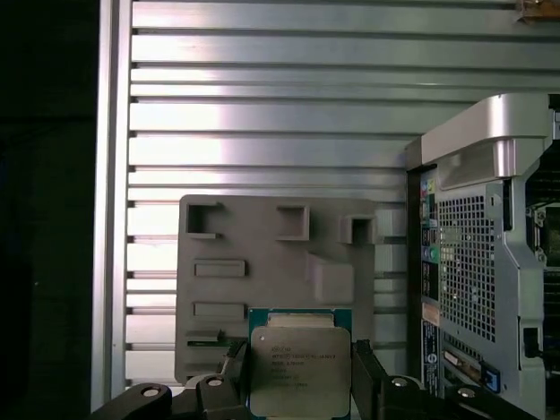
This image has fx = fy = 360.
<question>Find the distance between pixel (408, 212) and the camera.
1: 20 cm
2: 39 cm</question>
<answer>2</answer>
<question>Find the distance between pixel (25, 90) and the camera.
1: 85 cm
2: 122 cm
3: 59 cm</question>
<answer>2</answer>
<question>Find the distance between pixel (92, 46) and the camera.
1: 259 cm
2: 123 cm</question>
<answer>2</answer>
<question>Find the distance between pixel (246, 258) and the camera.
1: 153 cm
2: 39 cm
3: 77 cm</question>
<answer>2</answer>
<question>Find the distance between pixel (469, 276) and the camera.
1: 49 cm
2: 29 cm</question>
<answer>2</answer>
